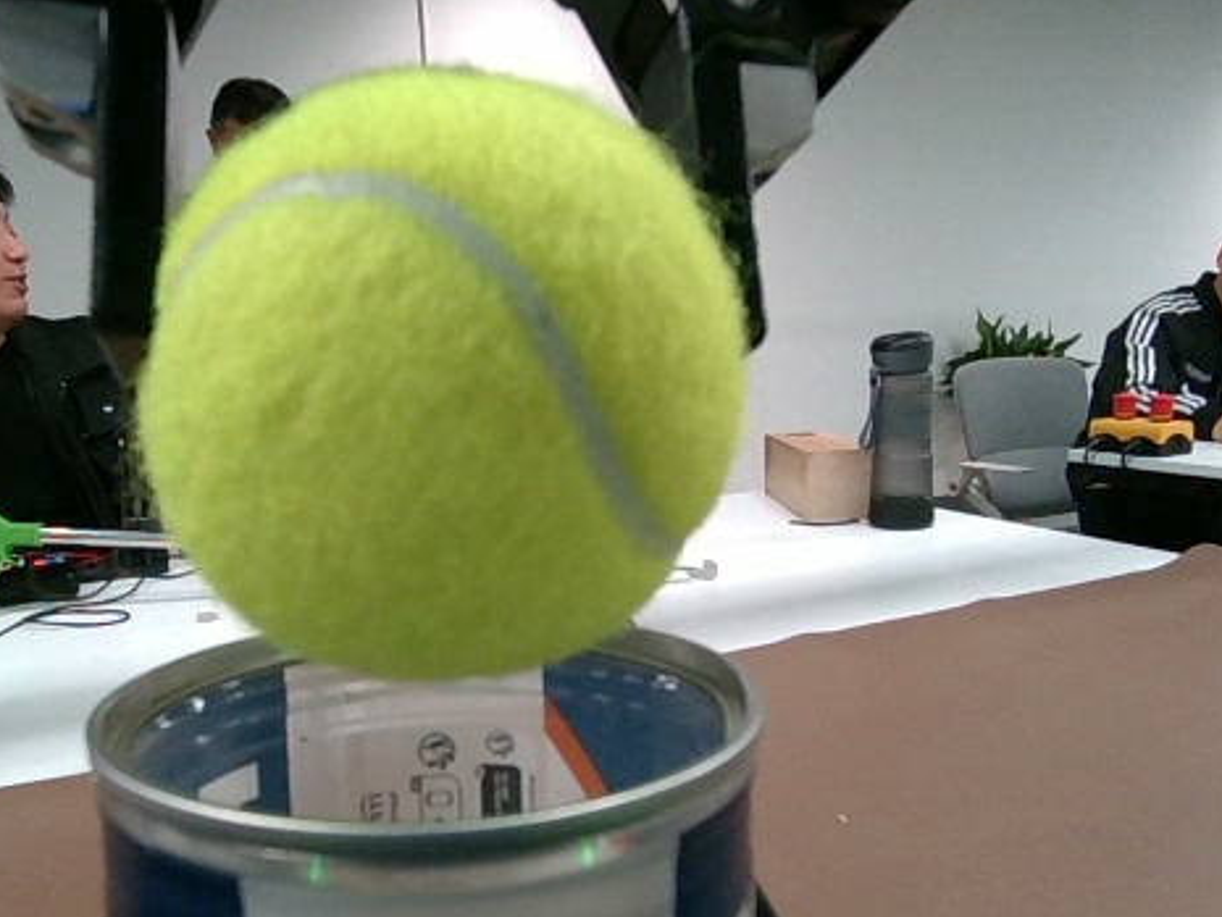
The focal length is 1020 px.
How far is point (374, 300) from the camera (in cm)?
7.7
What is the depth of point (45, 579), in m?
1.107
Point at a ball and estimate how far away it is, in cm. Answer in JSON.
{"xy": [442, 374], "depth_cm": 7.8}
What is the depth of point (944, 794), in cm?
54.4
